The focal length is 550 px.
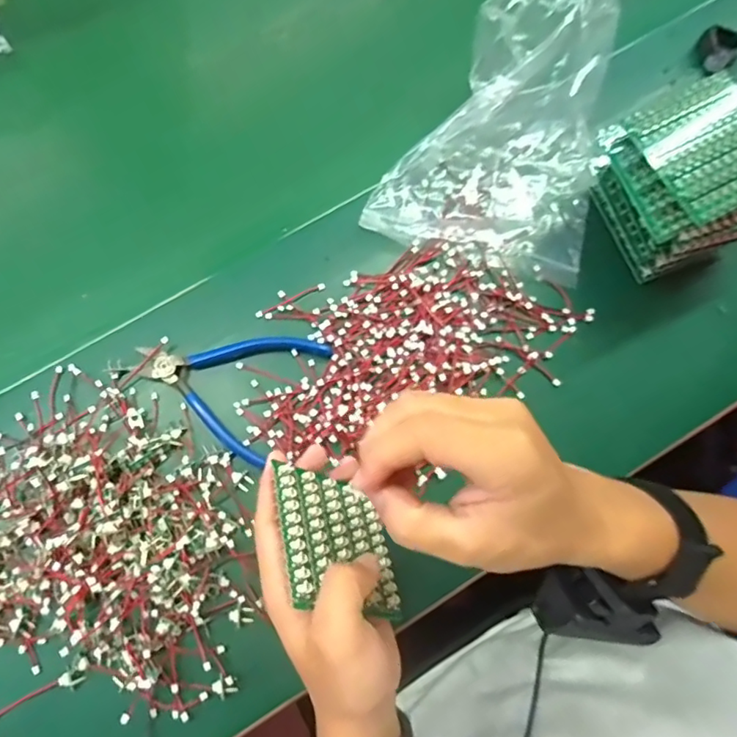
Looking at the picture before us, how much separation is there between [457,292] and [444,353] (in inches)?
2.06

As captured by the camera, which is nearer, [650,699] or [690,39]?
[650,699]

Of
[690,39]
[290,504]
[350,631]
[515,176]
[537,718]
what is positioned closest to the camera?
[350,631]

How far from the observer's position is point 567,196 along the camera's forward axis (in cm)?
47.4

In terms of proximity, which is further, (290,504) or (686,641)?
(686,641)

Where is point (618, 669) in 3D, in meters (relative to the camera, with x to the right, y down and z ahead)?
(0.169, 0.206, 0.380)

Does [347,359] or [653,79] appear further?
[653,79]

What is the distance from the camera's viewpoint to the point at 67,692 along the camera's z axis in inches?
13.53

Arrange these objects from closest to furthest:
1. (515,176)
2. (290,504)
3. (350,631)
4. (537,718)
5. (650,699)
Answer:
(350,631) < (290,504) < (650,699) < (537,718) < (515,176)

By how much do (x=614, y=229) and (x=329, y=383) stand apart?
0.252 meters

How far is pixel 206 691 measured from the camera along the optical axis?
0.350 meters

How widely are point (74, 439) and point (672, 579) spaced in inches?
15.02

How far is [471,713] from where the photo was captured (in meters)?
0.447

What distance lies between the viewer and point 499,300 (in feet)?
1.446

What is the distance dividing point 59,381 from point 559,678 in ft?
1.426

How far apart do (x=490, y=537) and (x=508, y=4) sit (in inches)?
16.27

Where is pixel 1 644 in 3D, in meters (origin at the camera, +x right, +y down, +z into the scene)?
(-0.250, 0.188, 0.347)

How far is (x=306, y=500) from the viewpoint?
1.000 ft

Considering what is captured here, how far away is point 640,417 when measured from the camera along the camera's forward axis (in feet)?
1.624

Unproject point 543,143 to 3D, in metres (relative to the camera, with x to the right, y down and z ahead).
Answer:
(0.142, -0.184, 0.478)

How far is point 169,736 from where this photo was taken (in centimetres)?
34.4

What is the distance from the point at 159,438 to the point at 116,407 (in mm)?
42

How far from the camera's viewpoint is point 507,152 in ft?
1.546
